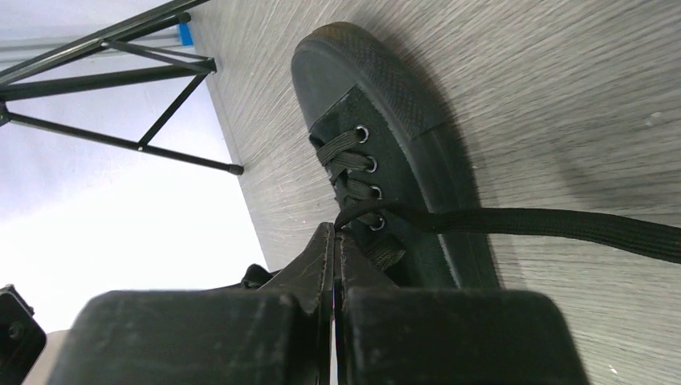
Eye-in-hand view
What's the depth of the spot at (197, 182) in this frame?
Approx. 70.6 cm
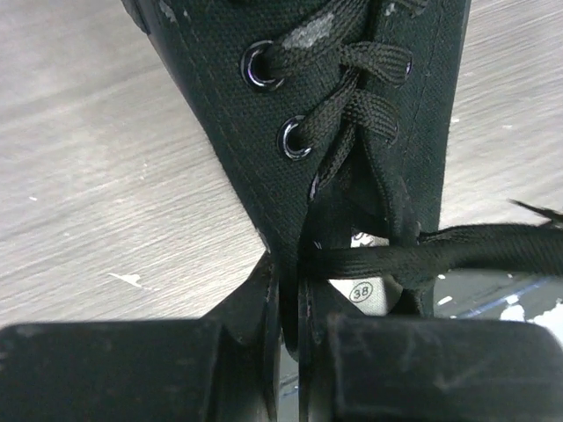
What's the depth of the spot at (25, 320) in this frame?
Approx. 27.9 cm
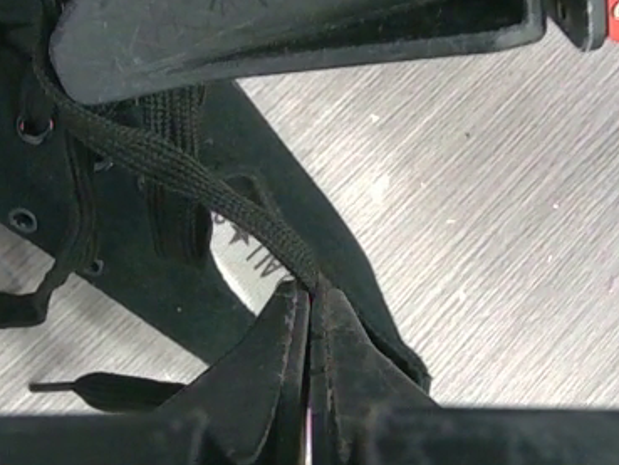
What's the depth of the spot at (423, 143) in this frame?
Approx. 28.6 cm
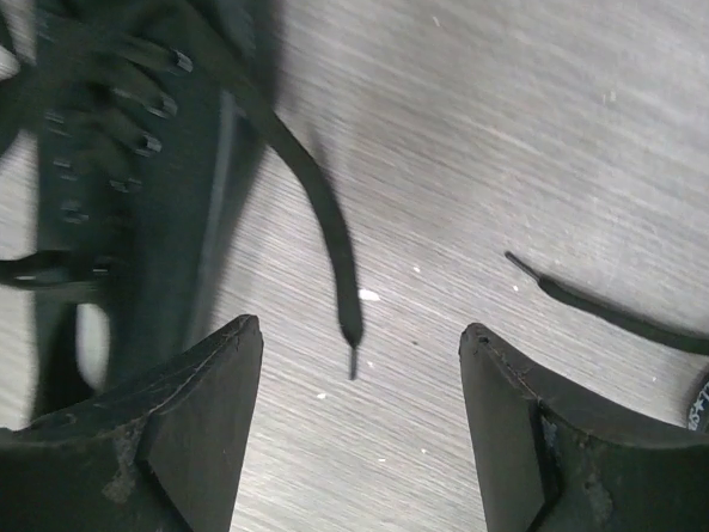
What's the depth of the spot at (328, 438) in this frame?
Approx. 27.8 cm
